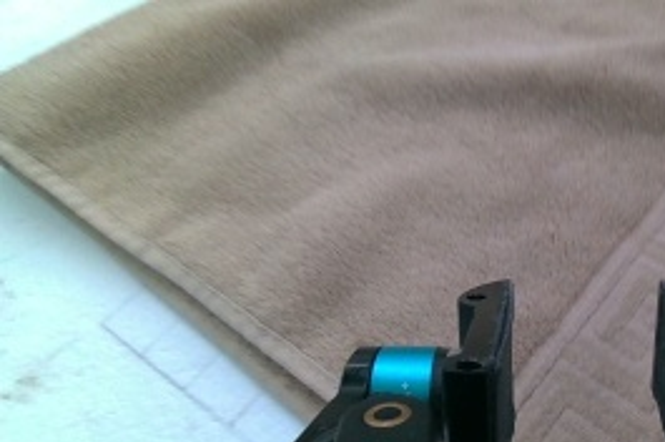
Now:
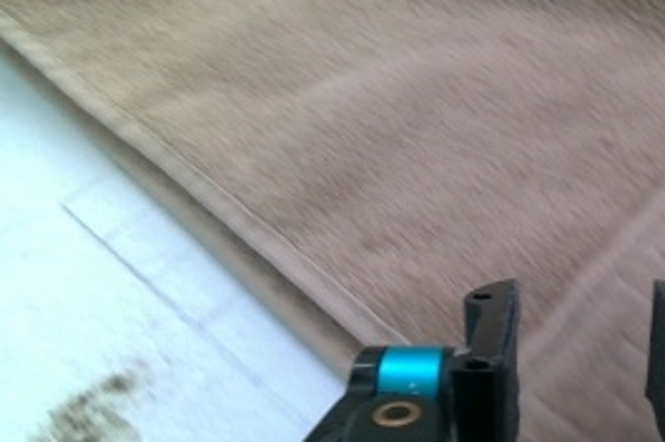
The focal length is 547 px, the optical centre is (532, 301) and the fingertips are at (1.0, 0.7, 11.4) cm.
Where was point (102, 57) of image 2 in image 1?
[121, 188]
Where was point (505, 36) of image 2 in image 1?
[462, 138]
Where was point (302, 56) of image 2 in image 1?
[289, 173]
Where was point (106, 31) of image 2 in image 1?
[121, 163]
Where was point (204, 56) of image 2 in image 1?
[206, 179]
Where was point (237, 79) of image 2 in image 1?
[236, 199]
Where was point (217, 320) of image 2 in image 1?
[244, 418]
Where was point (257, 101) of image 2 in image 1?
[256, 220]
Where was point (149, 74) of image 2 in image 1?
[162, 201]
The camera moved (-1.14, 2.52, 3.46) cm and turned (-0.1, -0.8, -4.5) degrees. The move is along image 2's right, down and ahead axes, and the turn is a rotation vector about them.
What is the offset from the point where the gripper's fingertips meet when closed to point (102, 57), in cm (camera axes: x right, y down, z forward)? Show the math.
In image 1: (121, 188)
Lens distortion: small
Without the rotation = (121, 188) rotated by (0.1, 0.8, 4.5) degrees = (143, 157)
Shift in y = 157 - 57 = 100 px
Pixels from centre = 157 - 301 = -144 px
Depth = (focal length * move down - pixels from centre * move ahead) / shift = (547 * 2.52 - (-144) * 3.46) / 100 = (1378.44 - (-498.24)) / 100 = 1876.68 / 100 = 18.8 cm
Right of the camera ≈ -15.0 cm
Down from the camera ≈ -8.5 cm
Offset = (right, down, depth) - fingertips = (-15.0, -8.5, 18.8) - (1.0, 0.7, 11.4) = (-16.0, -9.2, 7.4) cm
Is that point where the fingertips would close? no
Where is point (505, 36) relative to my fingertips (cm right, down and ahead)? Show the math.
In image 1: (462, 138)
Lens distortion: small
Without the rotation = (462, 138) rotated by (0.1, 0.8, 4.5) degrees = (483, 133)
Shift in y = 133 - 36 = 97 px
Pixels from centre = 133 - 301 = -168 px
Depth = (focal length * move down - pixels from centre * move ahead) / shift = (547 * 2.52 - (-168) * 3.46) / 97 = (1378.44 - (-581.28)) / 97 = 1959.72 / 97 = 20.2 cm
Right of the camera = (x - centre x) * depth / focal length = (505 - 532) * 20.2 / 547 = -1.0 cm
Down from the camera = (y - centre y) * depth / focal length = (36 - 301) * 20.2 / 547 = -9.8 cm
Offset = (right, down, depth) - fingertips = (-1.0, -9.8, 20.2) - (1.0, 0.7, 11.4) = (-2.0, -10.5, 8.8) cm
Is that point where the fingertips would close? no
